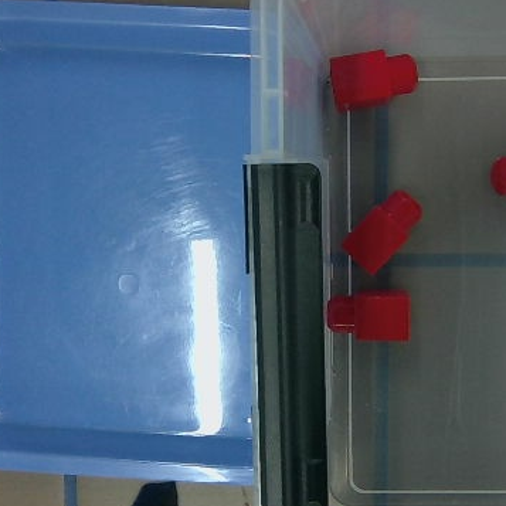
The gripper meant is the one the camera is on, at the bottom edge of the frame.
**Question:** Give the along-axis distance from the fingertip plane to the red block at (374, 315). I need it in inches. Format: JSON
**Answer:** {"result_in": 11}

